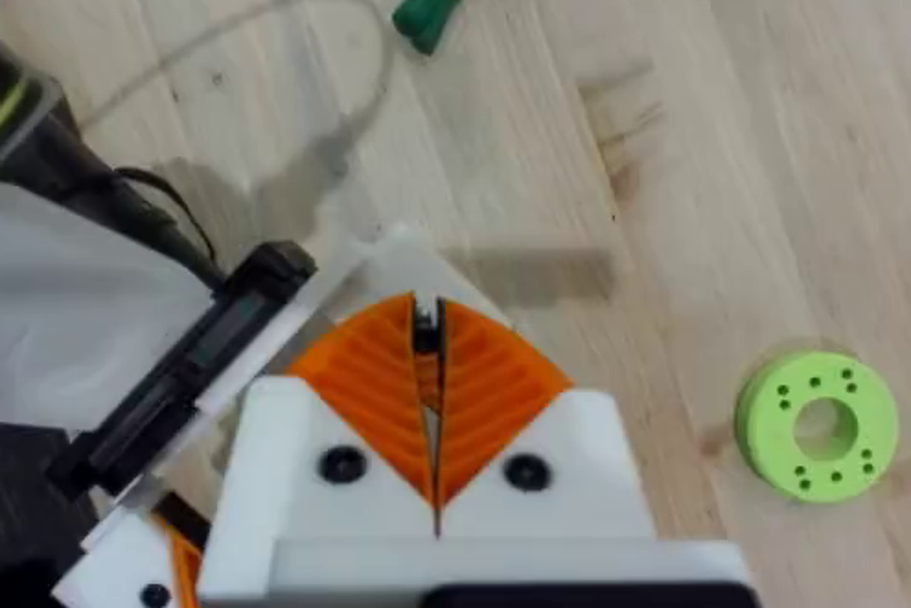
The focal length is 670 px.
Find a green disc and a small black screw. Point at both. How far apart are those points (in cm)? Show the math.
Green disc: pixel (823, 470), depth: about 39.2 cm
Small black screw: pixel (529, 472), depth: about 13.6 cm
Offset across the image: about 22.3 cm
Depth offset = 39.2 - 13.6 = 25.6 cm
Distance = sqrt(offset across the image^2 + depth offset^2) = sqrt(22.3^2 + 25.6^2) = 34.0 cm
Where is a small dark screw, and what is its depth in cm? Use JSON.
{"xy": [155, 594], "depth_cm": 22.8}
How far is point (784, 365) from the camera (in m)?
0.392
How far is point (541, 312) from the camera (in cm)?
40.7
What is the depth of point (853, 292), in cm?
41.0
